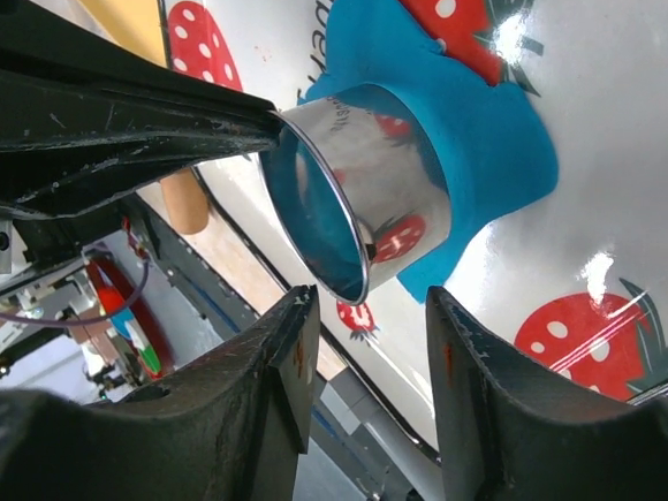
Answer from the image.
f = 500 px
1. Hey, is the shiny round metal cutter near (389,179) within 2.1 centimetres of your fingertips right now? True or false?
false
